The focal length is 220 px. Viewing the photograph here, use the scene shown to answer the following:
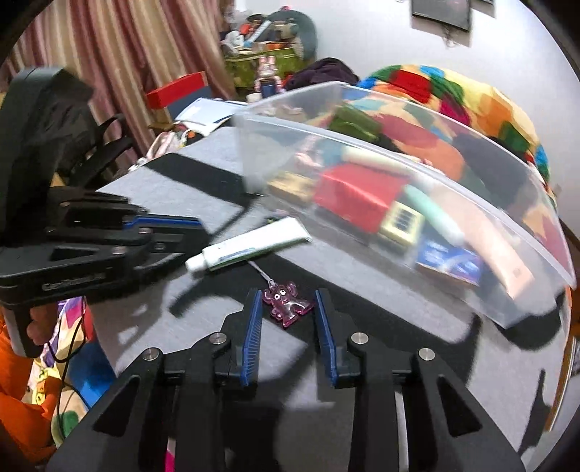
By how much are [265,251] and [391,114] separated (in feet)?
0.66

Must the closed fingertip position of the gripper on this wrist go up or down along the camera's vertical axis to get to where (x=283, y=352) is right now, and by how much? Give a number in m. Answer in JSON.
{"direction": "down", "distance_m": 0.021}

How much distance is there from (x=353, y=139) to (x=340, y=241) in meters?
0.07

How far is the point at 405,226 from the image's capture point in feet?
0.38

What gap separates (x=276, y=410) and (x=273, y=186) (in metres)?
0.15

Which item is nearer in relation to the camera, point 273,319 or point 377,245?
point 273,319

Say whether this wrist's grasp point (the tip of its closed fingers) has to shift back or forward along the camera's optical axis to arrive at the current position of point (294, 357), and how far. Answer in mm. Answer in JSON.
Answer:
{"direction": "back", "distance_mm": 24}

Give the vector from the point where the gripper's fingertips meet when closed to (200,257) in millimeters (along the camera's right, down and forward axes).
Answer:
(-55, -26, 7)

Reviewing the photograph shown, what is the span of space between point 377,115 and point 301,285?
20.5 cm

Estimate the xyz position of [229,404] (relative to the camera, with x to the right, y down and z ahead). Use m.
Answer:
(-0.028, 0.082, 0.088)

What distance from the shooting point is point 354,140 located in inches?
4.03

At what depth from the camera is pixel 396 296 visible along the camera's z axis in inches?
4.88

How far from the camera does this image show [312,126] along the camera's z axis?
0.11 meters

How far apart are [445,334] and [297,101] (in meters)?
0.22

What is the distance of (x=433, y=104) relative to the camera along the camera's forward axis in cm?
49.0

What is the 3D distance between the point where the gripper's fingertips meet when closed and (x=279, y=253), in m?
0.04

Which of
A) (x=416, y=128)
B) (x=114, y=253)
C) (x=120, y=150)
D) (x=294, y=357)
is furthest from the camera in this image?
(x=120, y=150)

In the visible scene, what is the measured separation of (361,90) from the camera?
0.651ft

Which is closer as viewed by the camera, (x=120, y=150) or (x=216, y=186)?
(x=216, y=186)

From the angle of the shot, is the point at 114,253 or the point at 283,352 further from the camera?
the point at 283,352

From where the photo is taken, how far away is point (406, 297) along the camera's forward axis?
0.402ft

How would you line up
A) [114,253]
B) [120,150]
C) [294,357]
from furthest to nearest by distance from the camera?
[120,150]
[294,357]
[114,253]

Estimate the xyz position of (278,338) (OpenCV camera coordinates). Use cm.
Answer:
(-0.3, 5.2, 11.2)

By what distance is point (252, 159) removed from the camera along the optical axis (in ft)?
0.52

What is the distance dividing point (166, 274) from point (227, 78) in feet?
6.36

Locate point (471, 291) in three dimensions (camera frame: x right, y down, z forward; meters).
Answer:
(0.121, 0.033, 0.106)

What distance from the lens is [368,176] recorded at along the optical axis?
11.0cm
